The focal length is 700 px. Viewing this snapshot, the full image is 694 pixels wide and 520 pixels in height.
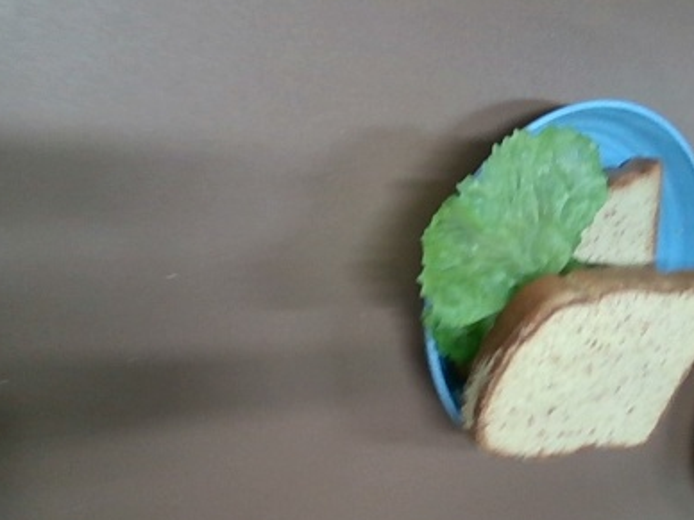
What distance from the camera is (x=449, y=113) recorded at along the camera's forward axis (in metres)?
0.340

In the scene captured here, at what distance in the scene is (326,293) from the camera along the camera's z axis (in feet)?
1.090

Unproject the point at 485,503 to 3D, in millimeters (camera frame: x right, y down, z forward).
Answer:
(85, 149, 415)

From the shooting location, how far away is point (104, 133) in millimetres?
272

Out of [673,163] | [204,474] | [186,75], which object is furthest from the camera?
[673,163]

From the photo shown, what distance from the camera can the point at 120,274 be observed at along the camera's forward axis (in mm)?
287

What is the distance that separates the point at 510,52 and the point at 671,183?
131mm

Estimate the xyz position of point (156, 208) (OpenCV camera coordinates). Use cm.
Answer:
(-7.8, -2.1, 28.7)

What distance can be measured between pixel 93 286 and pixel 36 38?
96 millimetres

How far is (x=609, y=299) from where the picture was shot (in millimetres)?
315

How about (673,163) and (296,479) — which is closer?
(296,479)

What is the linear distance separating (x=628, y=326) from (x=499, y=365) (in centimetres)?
7.3

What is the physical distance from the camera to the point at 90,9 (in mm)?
261

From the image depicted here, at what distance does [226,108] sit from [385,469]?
208 millimetres

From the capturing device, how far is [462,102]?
0.341 m

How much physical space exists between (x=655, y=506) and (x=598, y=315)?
258 mm

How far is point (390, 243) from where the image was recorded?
1.122 ft

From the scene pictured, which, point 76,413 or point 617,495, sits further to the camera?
point 617,495

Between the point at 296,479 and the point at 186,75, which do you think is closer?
the point at 186,75

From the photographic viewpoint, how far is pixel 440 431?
385 millimetres

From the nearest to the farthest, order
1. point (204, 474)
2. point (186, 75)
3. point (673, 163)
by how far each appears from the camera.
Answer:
point (186, 75) → point (204, 474) → point (673, 163)

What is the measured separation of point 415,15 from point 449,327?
0.472 feet

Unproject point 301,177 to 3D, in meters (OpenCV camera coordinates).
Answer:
(-0.020, -0.036, 0.313)
